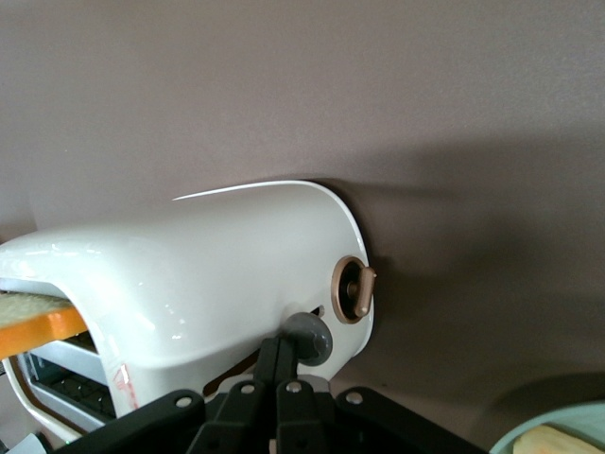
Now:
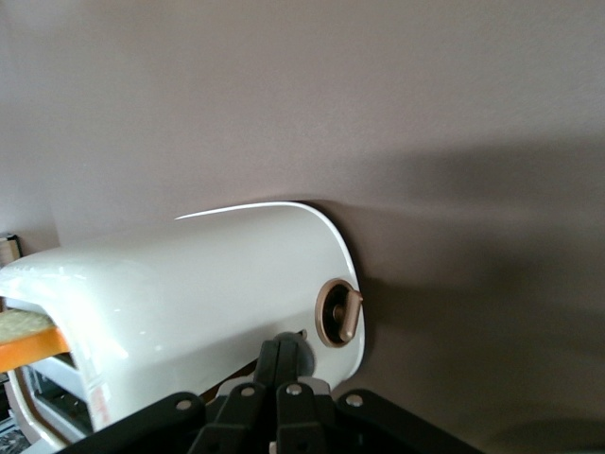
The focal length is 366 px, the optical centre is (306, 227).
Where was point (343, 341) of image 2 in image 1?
[358, 317]
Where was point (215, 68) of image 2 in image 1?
[214, 45]
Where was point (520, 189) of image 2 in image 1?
[534, 163]
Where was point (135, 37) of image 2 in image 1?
[124, 12]
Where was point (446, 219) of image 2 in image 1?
[458, 195]
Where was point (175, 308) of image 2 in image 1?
[199, 282]
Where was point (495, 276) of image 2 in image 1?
[507, 250]
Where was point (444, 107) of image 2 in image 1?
[459, 82]
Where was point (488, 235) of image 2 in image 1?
[501, 210]
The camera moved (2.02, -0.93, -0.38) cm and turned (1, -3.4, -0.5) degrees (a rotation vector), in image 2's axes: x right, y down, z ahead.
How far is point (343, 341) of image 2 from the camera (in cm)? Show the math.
In image 1: (358, 317)
Lens distortion: small
With the camera's turn undone = (358, 317) rotated by (-1, 3.4, 0.5) degrees = (380, 325)
Parallax in x = 380 − 343 = 37 px
Pixels from centre = 380 − 306 = 74 px
Depth = (focal length × move right − pixels from centre × move ahead) / parallax = (366 × 2.02 − 74 × (-0.38)) / 37 = (739.32 − (-28.12)) / 37 = 767.44 / 37 = 20.7 cm
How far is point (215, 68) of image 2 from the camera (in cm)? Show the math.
In image 1: (214, 45)
Lens distortion: small
With the camera's turn undone = (214, 45) rotated by (-1, 3.4, 0.5) degrees = (239, 54)
Parallax in x = 239 − 215 = 24 px
Pixels from centre = 239 − 306 = -67 px
Depth = (focal length × move right − pixels from centre × move ahead) / parallax = (366 × 2.02 − (-67) × (-0.38)) / 24 = (739.32 − 25.46) / 24 = 713.86 / 24 = 29.7 cm
